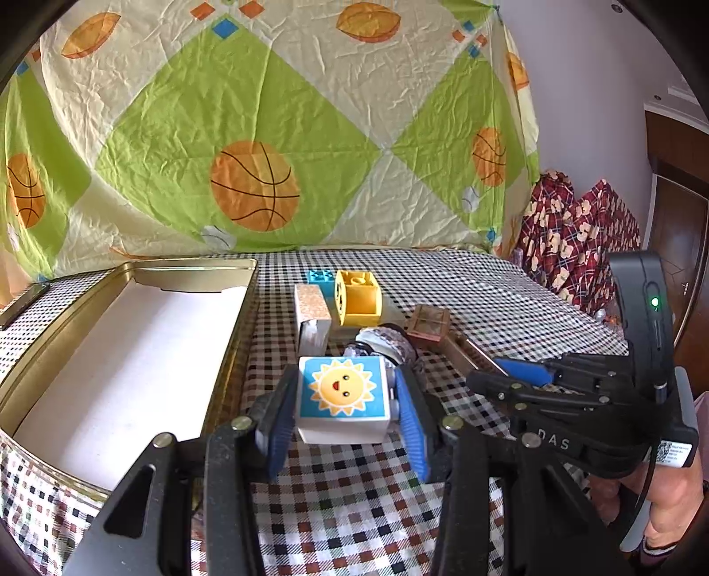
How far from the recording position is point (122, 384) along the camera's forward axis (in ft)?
0.513

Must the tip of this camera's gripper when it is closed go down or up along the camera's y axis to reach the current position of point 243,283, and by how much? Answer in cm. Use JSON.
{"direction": "up", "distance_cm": 5.8}

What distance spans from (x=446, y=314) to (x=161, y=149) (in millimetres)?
485

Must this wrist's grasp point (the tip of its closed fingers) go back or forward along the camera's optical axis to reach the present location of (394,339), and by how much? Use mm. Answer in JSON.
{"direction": "forward", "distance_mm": 60}

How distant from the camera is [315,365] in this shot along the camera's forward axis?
0.113 metres

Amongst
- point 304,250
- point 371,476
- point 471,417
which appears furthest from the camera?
point 304,250

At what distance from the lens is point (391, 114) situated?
16.52 inches

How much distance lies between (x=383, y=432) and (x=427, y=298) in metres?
0.292

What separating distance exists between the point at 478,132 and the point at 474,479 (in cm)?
68.9

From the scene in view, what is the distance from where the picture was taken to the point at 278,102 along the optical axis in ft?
1.127

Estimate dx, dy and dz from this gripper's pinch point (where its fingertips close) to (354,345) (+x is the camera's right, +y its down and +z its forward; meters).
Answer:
(0.006, -0.003, 0.066)

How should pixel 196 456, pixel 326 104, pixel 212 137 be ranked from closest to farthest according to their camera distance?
pixel 196 456
pixel 212 137
pixel 326 104

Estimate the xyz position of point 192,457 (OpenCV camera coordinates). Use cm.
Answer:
(-4.8, 4.8, 6.4)

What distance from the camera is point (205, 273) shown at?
30.1 cm

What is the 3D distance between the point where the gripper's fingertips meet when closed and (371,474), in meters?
0.070

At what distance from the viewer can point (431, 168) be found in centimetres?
50.0

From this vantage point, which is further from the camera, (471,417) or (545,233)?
(545,233)

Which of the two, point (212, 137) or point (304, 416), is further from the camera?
point (212, 137)

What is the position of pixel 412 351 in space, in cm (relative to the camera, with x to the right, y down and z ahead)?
(4.7, 3.5, 18.8)

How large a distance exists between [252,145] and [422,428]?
447 millimetres

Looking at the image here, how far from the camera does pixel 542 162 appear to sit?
621mm

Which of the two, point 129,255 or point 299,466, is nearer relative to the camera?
point 299,466

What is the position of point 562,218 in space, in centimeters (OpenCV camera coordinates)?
(69.4, -27.2, 63.4)

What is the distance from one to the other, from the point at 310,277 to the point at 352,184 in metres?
0.247

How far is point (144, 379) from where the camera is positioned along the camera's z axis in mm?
169

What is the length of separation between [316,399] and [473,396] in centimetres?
16.0

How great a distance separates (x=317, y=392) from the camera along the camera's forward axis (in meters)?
0.104
